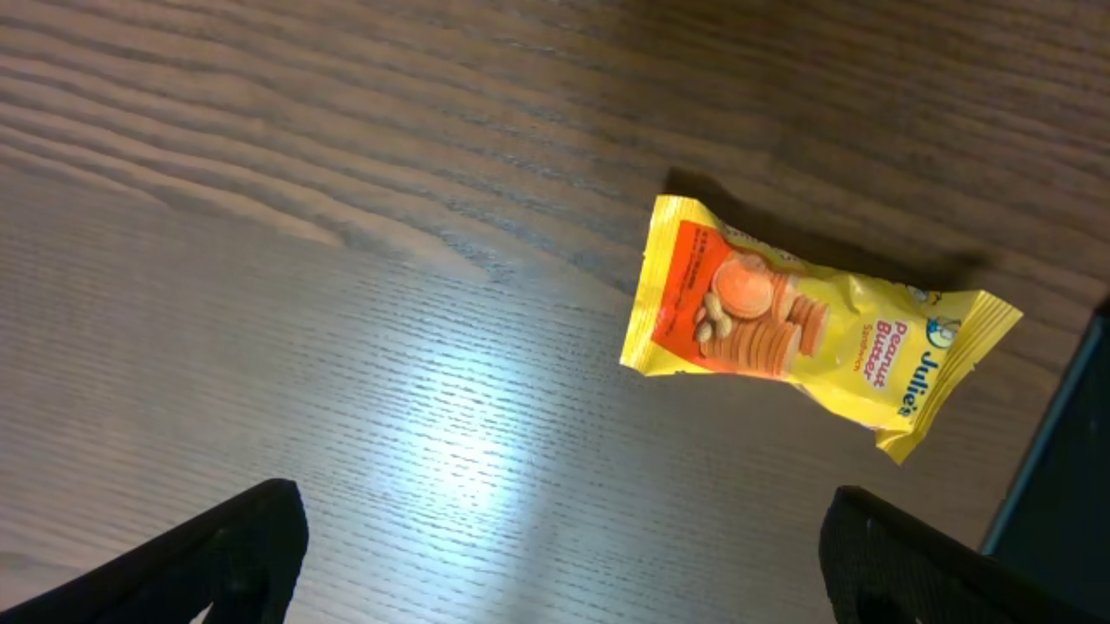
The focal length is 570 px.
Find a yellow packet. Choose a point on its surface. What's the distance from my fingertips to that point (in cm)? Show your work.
Where the fingertips would meet: pixel (552, 512), depth ~ 9.5 cm
Yellow packet: pixel (750, 312), depth ~ 18.7 cm
Forward = object depth - fingertip depth = 18.7 - 9.5 = 9.2 cm
Right of the fingertips ~ 6.5 cm
Down from the fingertips ~ -3.4 cm
Total distance = sqrt(forward**2 + right**2 + down**2) = sqrt(9.2**2 + 6.5**2 + (-3.4)**2) = 11.8 cm
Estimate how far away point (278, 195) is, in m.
0.22
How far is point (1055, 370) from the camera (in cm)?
21.3
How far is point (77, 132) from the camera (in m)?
0.22
